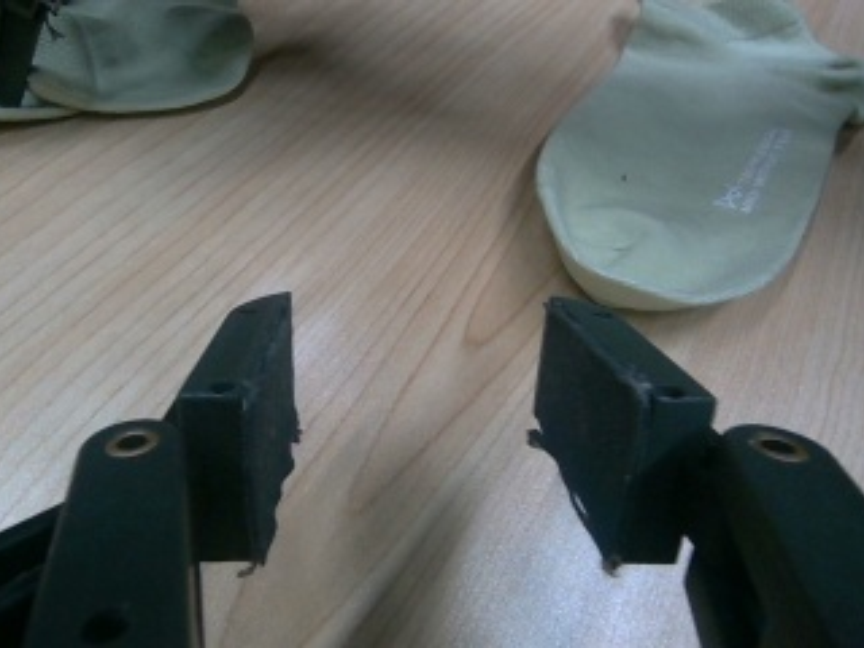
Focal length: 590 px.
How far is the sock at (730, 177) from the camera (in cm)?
19.7
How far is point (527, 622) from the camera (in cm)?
11.1
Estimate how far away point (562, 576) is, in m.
0.116
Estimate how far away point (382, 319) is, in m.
0.147
